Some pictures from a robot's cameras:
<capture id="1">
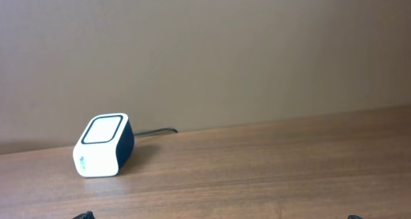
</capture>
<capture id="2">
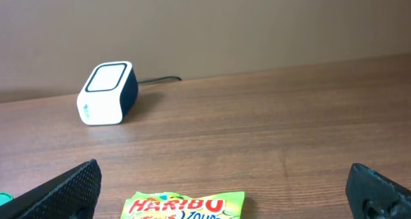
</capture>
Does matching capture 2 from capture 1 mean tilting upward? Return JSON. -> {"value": "no"}
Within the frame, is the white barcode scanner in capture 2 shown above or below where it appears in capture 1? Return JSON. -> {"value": "above"}
